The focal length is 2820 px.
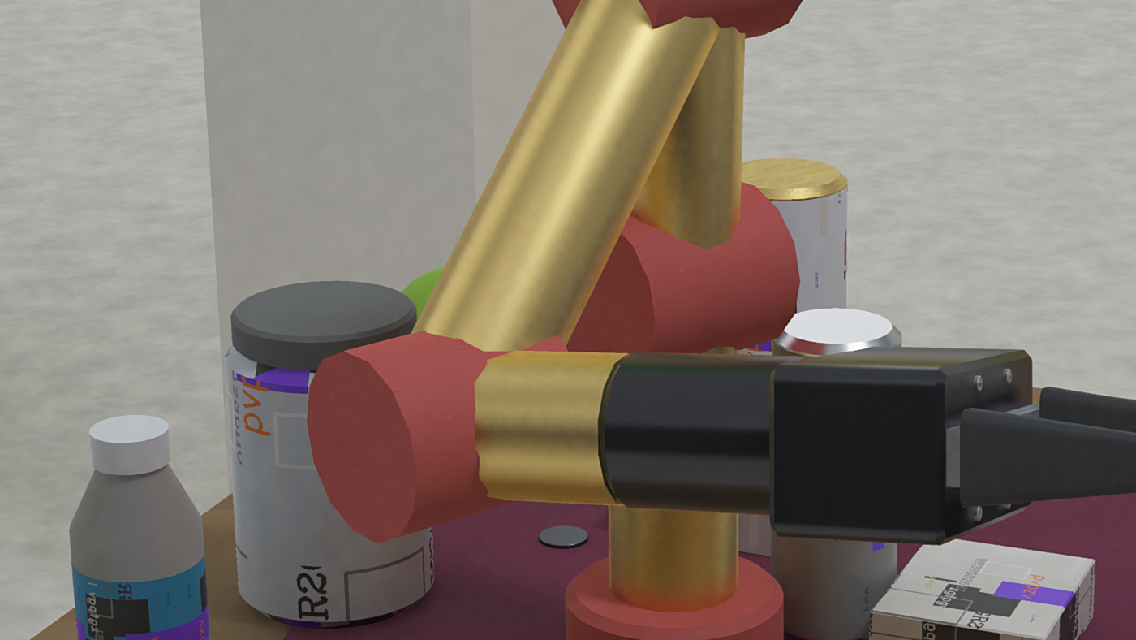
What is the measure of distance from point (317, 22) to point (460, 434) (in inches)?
57.96

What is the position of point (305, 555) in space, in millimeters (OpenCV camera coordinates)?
(-110, 99, 1188)

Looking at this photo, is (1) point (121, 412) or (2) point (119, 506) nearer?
(2) point (119, 506)

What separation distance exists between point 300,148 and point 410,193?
109mm

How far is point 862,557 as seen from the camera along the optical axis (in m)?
1.163

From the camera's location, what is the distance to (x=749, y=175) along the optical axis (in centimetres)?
142.3

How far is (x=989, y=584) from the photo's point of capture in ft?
3.836

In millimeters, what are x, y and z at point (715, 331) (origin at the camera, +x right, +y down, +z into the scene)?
(57, 5, 1091)

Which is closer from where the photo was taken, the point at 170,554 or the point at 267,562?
the point at 170,554

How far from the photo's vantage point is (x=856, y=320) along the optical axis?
1163mm

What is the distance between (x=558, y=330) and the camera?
39.39 inches

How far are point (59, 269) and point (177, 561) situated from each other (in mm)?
3024

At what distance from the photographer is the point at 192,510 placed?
1084mm

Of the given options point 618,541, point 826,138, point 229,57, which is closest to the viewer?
point 618,541

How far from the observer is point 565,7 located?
107.0 cm

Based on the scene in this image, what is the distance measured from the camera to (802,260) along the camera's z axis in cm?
140.6

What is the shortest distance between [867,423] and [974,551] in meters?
0.339
